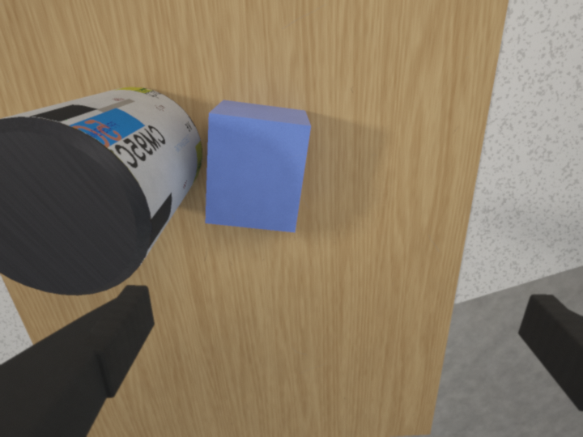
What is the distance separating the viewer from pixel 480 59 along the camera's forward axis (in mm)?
216

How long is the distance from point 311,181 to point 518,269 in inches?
7.12

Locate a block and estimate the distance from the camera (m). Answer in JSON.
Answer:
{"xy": [255, 165], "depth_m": 0.190}

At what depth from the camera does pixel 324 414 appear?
1.141ft

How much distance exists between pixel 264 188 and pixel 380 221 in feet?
0.339

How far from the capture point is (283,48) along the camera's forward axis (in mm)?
211

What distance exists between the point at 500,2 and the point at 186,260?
0.843ft

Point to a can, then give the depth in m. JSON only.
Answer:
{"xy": [91, 187], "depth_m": 0.129}

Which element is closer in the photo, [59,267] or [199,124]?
[59,267]

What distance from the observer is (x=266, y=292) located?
0.285 meters

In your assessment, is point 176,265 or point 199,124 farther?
point 176,265

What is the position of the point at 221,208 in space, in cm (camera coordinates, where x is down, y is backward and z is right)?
(-0.6, -20.0, -3.9)

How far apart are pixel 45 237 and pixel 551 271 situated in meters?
0.334

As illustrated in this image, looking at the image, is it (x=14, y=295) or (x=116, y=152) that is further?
(x=14, y=295)

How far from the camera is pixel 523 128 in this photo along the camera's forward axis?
0.777 feet

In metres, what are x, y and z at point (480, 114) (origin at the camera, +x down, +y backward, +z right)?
(-0.066, -0.230, 0.120)

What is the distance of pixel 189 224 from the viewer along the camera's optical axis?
0.258m

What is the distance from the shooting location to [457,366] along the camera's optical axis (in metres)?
1.605

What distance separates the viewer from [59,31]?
0.672 feet
